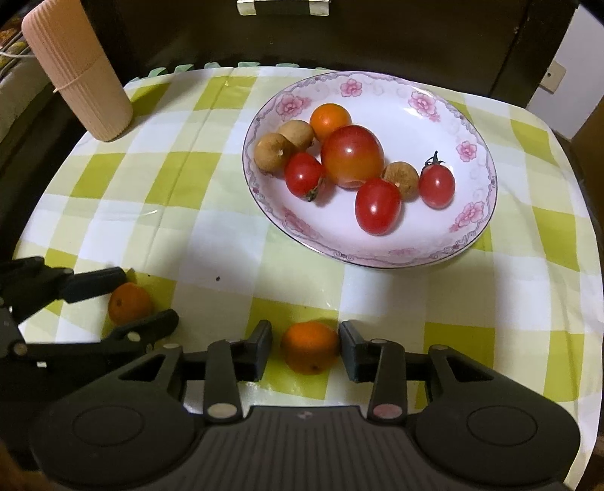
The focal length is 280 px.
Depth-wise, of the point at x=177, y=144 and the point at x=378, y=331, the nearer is the point at x=378, y=331.
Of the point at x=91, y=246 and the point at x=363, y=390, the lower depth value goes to the point at x=363, y=390.
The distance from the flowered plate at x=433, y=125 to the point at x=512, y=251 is 12.3 cm.
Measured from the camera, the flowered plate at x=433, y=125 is 20.2 cm away.
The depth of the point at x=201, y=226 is 19.7 cm.
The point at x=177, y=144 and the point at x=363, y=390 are 25.2 cm apart.
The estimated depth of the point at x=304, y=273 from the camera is 18.4 cm.
